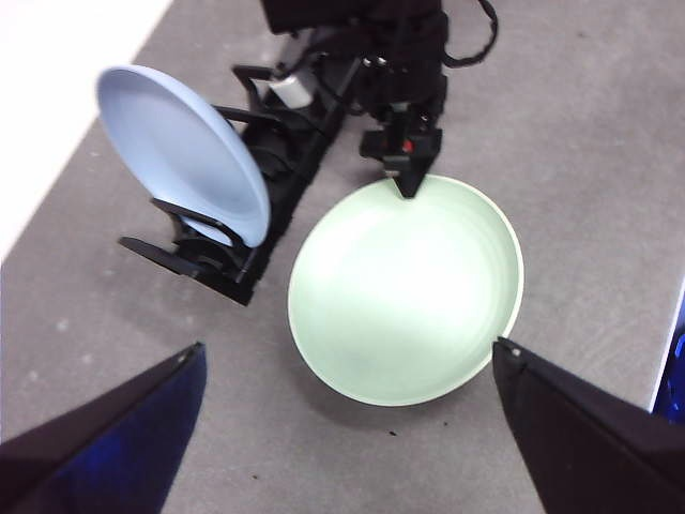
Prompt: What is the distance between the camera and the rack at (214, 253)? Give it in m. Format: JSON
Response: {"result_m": 0.499}

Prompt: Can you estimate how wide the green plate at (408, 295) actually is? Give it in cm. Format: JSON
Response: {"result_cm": 20.0}

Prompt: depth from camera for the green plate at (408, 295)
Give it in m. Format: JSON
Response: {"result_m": 0.415}

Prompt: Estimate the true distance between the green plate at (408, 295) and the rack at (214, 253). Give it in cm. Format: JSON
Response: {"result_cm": 21.0}

